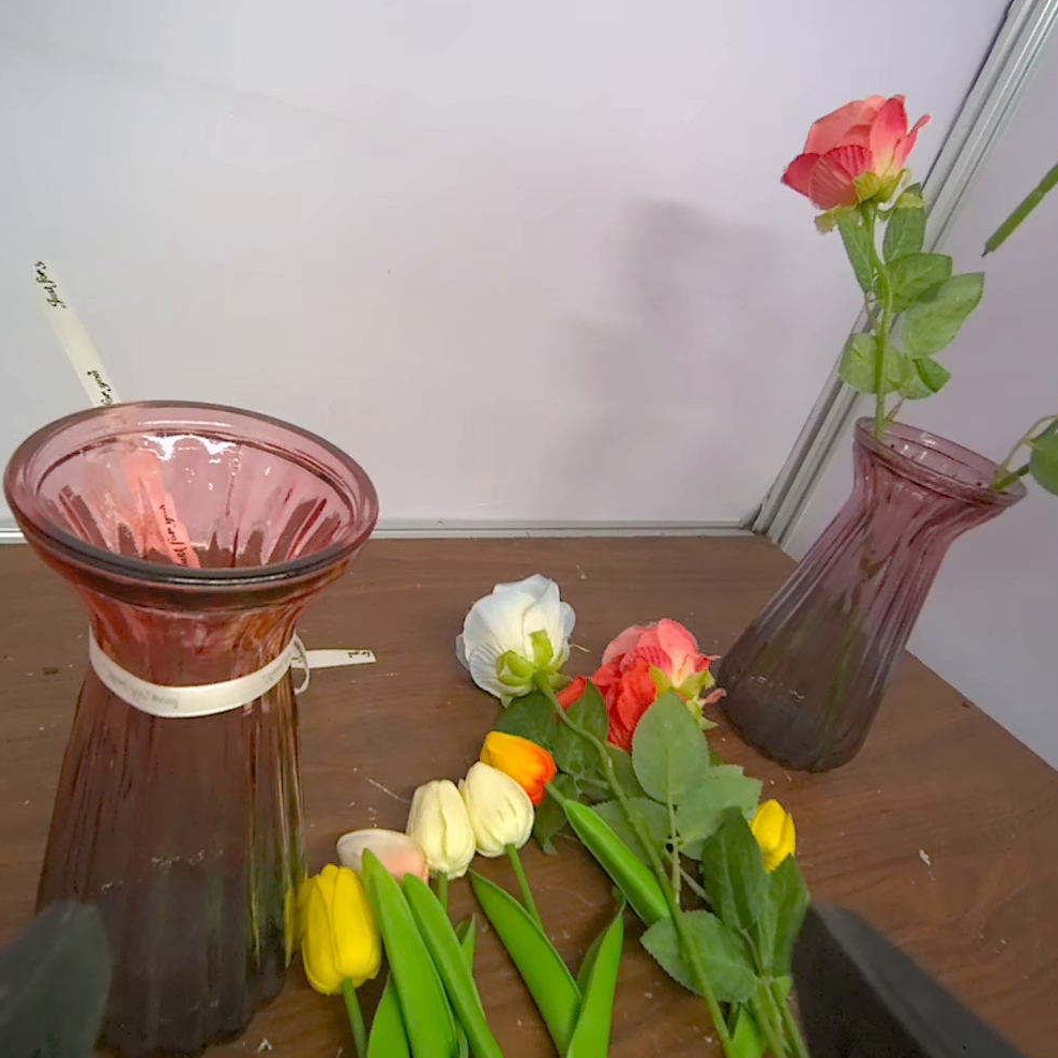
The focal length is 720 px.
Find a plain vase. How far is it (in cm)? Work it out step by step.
Position in the image: (193, 513)
Endpoints: (183, 404), (232, 1035)
Span in pixels = sqrt((232 - 183)**2 + (1035 - 404)**2) = 633 px
Actual span ~ 21.5 cm
Distance = focal length * actual span / span in pixels = 720 * 21.5 / 633 = 24.5 cm
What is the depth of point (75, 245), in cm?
46.2
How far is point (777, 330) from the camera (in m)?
0.718
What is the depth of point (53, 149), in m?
0.432
